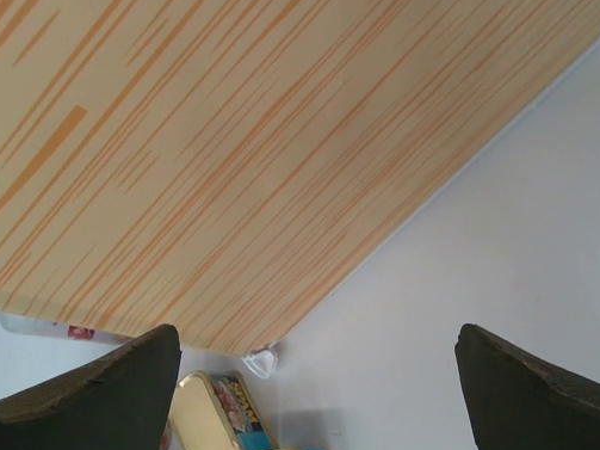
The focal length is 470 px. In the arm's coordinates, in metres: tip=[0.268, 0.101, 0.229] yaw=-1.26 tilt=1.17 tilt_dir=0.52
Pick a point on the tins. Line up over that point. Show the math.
Tins: at (214, 427)
Spot straight below the gripper: (451, 367)
Offset right in the picture ≈ -0.178 m
Offset up in the picture ≈ -0.046 m
Picture right, in the arm's axes = (cos(yaw), sin(yaw)) = (cos(-1.26), sin(-1.26)) = (0.306, -0.952)
Picture up, in the arm's axes = (-sin(yaw), cos(yaw)) = (0.952, 0.306)
Move = offset right × picture right + offset up × picture up = -0.178 × (0.306, -0.952) + (-0.046) × (0.952, 0.306) = (-0.098, 0.155) m
Goal = tip + move = (0.268, 0.101) + (-0.098, 0.155) = (0.170, 0.256) m
Length of the move = √((-0.098)² + 0.155²) = 0.183 m
Lined up already (within 0.02 m)? 0.183 ≥ 0.02, so no
